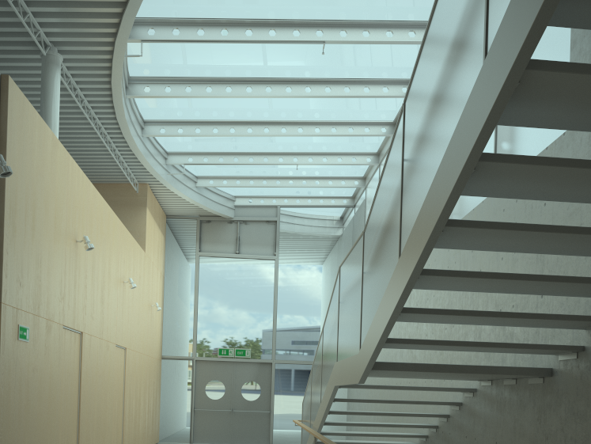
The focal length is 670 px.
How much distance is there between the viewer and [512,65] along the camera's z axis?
247 cm

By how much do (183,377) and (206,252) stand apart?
10.6 ft

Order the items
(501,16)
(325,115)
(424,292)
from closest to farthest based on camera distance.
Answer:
(501,16) → (424,292) → (325,115)

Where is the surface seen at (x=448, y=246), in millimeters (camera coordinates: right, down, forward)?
(856, 138, 3833)

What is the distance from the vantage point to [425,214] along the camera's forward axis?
352cm

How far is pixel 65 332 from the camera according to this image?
27.2 ft

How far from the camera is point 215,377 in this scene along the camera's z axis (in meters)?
16.6

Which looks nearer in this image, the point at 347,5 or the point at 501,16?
the point at 501,16

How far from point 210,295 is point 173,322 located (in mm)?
1146

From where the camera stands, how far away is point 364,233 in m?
5.63

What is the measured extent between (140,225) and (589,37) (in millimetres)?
10483

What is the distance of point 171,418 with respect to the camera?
16.2 m

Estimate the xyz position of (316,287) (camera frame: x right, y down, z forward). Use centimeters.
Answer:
(54, 165, 1726)

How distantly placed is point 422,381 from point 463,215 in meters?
2.49

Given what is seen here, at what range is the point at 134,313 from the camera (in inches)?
505

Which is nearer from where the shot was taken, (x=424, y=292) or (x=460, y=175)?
(x=460, y=175)

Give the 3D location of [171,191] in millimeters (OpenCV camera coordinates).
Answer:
(-2693, -590, 15348)

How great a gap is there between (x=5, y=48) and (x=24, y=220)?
110 inches

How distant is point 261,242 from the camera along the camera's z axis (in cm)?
1750

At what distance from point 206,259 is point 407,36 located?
917 centimetres

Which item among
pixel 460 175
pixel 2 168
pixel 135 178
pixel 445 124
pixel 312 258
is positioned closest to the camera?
pixel 460 175

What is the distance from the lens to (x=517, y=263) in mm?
6302

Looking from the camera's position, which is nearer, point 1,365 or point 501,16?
point 501,16
